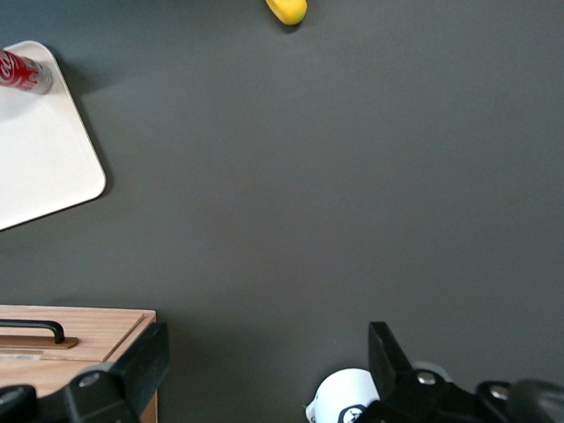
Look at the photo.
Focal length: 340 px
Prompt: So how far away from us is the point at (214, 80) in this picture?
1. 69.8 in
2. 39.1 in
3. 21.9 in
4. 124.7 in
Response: 3. 21.9 in

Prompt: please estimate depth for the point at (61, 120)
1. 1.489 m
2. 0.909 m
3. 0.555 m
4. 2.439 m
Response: 3. 0.555 m

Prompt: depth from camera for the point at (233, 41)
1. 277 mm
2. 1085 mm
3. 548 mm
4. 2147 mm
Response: 3. 548 mm

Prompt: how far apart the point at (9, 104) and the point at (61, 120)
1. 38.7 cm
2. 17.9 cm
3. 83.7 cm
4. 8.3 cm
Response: 4. 8.3 cm

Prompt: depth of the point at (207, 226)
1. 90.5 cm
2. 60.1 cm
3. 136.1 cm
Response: 2. 60.1 cm

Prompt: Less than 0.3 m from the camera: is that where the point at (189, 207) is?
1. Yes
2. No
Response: 2. No

